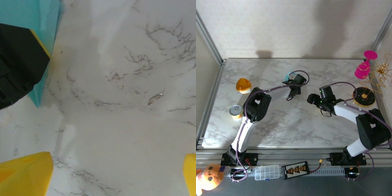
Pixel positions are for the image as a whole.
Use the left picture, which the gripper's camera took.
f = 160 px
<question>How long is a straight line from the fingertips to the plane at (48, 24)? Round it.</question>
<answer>19 centimetres</answer>
